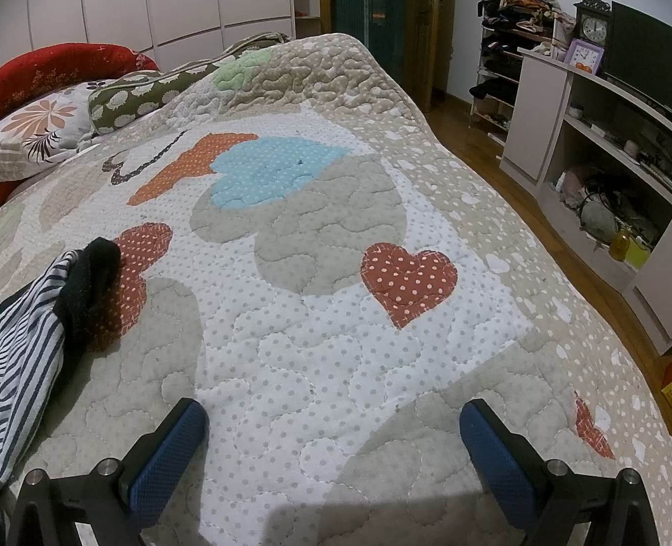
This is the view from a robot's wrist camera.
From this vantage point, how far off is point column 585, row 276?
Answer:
85.3cm or so.
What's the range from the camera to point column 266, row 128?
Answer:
Maybe 24.5cm.
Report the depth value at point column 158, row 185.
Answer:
Estimated at 20.8cm.
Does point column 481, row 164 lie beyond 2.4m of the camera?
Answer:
no
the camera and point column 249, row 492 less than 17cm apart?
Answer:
yes
